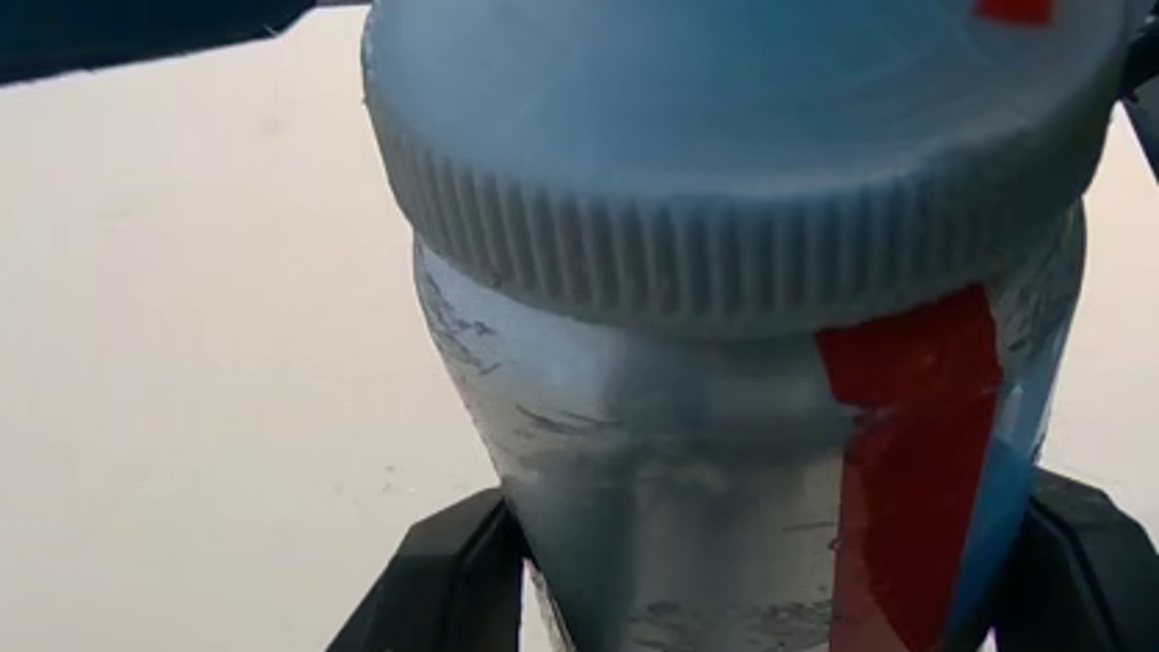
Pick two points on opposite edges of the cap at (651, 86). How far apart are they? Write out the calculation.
Physical span ≈ 5.3 cm
Endpoints: (367, 86), (1113, 86)
Apparent span = 1113 − 367 = 746 px
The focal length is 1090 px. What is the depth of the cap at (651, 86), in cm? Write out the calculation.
Depth = focal length × physical span / apparent span = 1090 × 5.3 / 746 = 7.7 cm
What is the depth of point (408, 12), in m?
0.08
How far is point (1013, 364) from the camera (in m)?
0.08
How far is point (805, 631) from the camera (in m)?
0.10
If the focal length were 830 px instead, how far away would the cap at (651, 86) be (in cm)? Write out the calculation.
Depth = focal length × physical span / apparent span = 830 × 5.3 / 746 = 5.9 cm
